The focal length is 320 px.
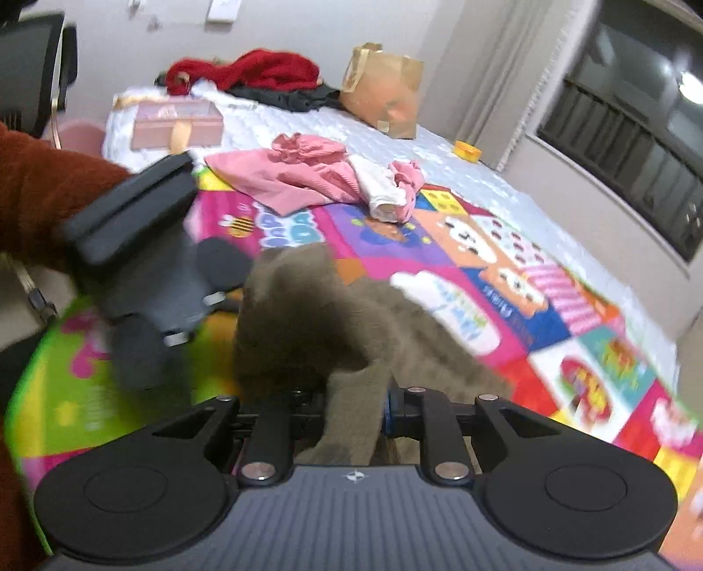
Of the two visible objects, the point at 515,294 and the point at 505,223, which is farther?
the point at 505,223

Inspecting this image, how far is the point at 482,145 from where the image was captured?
2.067 metres

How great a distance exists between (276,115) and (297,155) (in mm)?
499

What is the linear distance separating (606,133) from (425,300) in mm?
2201

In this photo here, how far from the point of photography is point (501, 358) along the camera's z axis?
15.27 inches

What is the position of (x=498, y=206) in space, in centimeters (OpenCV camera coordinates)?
(43.1, -27.2, 90.1)

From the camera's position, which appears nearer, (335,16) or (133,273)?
(133,273)

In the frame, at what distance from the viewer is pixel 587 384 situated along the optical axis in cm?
42.1

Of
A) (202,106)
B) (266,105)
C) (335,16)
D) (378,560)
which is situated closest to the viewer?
(378,560)

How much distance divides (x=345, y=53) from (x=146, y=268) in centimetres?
173.5

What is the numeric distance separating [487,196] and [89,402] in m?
1.062

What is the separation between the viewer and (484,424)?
79 mm

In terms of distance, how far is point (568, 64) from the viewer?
1.443 m

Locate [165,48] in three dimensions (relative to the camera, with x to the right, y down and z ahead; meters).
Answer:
(-0.826, -1.077, 0.933)

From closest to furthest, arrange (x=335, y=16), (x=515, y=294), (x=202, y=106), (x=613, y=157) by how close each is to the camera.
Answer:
1. (x=515, y=294)
2. (x=202, y=106)
3. (x=335, y=16)
4. (x=613, y=157)

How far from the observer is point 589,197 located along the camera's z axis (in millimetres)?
1641

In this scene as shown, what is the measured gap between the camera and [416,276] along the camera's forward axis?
44.4 centimetres

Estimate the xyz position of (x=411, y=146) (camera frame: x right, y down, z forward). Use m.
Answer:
(0.202, -0.545, 1.098)

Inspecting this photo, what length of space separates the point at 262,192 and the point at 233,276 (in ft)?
0.981

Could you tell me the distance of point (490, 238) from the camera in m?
0.688

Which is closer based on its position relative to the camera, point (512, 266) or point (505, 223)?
point (512, 266)

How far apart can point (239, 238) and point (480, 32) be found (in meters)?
2.334

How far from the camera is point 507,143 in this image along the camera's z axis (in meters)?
1.928
